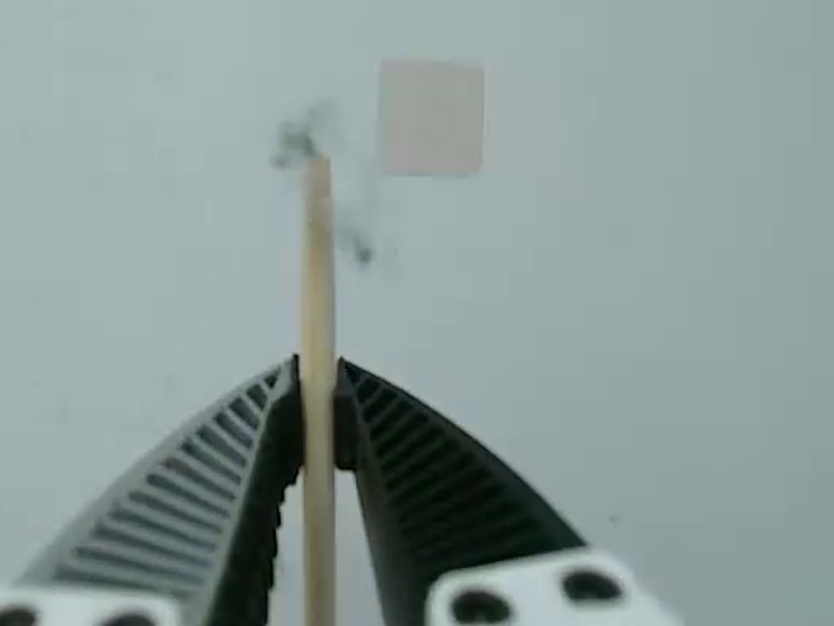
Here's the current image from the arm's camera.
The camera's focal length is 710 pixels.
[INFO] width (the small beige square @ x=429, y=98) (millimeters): 53
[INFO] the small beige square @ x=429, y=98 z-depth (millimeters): 346
